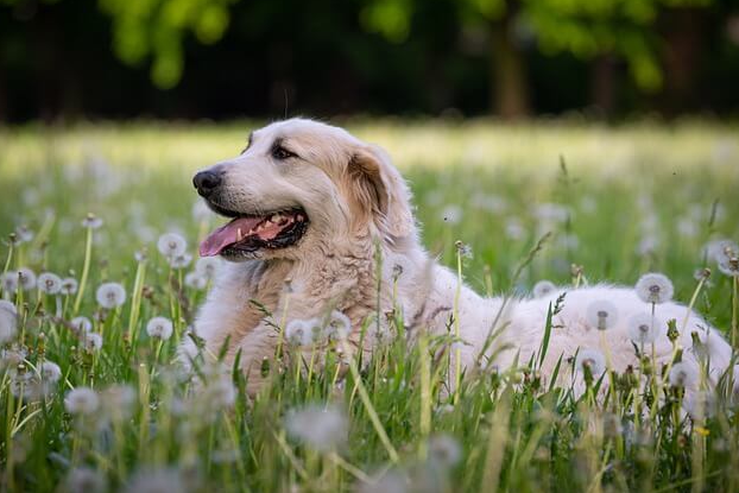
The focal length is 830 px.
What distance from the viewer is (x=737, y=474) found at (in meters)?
2.31

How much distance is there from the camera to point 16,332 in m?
2.95

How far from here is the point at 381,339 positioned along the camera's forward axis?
300 cm

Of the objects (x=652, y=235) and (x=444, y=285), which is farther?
(x=652, y=235)

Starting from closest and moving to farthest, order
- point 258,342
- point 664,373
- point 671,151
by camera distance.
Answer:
point 664,373
point 258,342
point 671,151

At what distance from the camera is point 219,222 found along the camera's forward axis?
6366 millimetres

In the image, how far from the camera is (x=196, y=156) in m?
12.6

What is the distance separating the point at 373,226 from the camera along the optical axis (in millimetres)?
3736

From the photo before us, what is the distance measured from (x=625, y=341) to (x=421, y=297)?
970 millimetres

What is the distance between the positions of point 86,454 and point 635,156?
38.4 ft

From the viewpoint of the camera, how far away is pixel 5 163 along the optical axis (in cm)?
1044

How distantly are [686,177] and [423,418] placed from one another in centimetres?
951

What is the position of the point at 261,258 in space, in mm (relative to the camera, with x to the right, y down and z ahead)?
(-472, 52, 3661)

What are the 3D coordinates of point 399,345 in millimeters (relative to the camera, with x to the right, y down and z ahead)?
(103, 334, 2824)

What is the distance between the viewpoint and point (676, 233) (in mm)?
7711

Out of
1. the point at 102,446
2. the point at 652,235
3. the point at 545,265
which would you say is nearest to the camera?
the point at 102,446

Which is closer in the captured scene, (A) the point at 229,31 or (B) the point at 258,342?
(B) the point at 258,342

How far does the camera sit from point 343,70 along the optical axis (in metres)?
36.8

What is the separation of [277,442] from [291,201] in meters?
1.62

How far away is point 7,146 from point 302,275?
29.2 ft

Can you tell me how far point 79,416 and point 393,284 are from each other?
55.5 inches

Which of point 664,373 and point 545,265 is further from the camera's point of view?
point 545,265

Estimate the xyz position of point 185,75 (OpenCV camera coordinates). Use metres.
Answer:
(-8.65, -8.06, 39.31)
